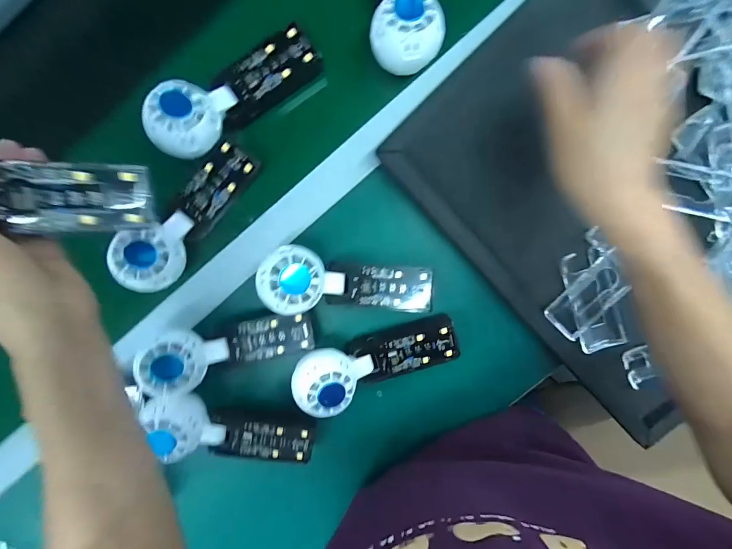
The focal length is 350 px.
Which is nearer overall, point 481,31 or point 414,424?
point 481,31

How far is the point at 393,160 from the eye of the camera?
339 millimetres

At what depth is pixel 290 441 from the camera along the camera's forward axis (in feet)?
1.197

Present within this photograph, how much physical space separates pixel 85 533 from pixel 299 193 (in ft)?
0.984

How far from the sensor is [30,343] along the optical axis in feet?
0.669

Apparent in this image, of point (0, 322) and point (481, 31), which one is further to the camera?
point (481, 31)

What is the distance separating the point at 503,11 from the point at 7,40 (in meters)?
0.709

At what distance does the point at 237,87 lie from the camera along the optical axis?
1.086ft

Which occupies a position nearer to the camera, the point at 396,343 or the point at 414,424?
the point at 396,343

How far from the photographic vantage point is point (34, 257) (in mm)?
211

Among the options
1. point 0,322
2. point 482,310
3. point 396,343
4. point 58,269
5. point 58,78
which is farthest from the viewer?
point 58,78

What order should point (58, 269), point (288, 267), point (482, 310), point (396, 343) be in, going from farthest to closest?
point (482, 310), point (396, 343), point (288, 267), point (58, 269)

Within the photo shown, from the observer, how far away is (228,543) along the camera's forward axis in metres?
0.364

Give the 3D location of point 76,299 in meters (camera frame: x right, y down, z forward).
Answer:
(-0.187, 0.016, 0.226)

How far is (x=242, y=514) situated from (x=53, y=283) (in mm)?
302

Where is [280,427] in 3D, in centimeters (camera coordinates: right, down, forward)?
(-8.9, 15.8, 36.1)

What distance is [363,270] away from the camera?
34.8 cm

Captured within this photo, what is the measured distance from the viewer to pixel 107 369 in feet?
0.777

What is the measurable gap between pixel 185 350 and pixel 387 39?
0.334 meters

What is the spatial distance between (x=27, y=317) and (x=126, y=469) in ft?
0.374

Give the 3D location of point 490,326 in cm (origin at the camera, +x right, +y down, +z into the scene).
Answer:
(14.1, 5.9, 39.7)

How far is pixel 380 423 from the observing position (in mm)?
413

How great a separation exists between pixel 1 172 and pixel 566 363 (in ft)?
1.591
